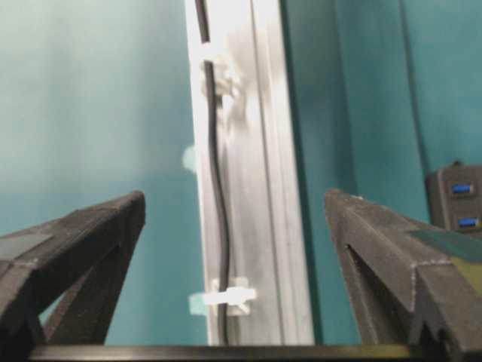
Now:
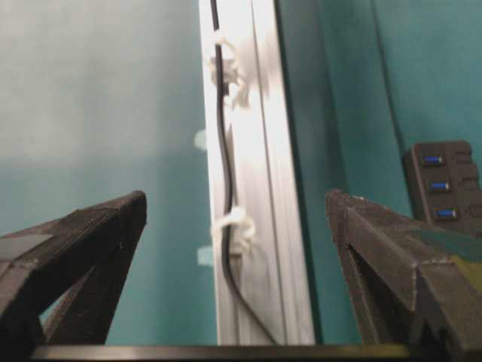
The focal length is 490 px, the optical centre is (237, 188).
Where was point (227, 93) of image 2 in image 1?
[221, 106]
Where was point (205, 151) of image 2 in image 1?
[194, 171]
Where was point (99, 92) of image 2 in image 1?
[68, 97]
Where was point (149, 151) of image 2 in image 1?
[129, 172]
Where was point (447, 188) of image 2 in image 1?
[477, 225]
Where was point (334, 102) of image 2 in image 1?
[348, 110]
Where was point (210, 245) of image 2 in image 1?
[203, 290]
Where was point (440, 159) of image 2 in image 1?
[470, 189]
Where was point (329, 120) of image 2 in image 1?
[341, 132]
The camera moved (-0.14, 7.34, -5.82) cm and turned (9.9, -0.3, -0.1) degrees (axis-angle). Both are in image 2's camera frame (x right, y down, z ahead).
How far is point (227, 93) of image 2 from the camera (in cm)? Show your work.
Same point in image 1: (221, 106)
Lens distortion: small
With the camera's turn undone = (221, 106) rotated by (-9.9, 0.3, 0.1) degrees = (224, 191)
Parallax in y = 191 - 93 = 98 px
Pixels from centre = 191 - 188 = 3 px
Depth = (focal length × move down - pixels from centre × move ahead) / parallax = (490 × 7.34 - 3 × (-5.82)) / 98 = (3596.6 - (-17.46)) / 98 = 3614.06 / 98 = 36.9 cm
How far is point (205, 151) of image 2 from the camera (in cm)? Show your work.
Same point in image 1: (194, 171)
Lens distortion: small
With the camera's turn undone = (194, 171) rotated by (-9.9, 0.3, 0.1) degrees = (196, 256)
Parallax in y = 256 - 151 = 105 px
Pixels from centre = 256 - 188 = 68 px
Depth = (focal length × move down - pixels from centre × move ahead) / parallax = (490 × 7.34 - 68 × (-5.82)) / 105 = (3596.6 - (-395.76)) / 105 = 3992.36 / 105 = 38.0 cm
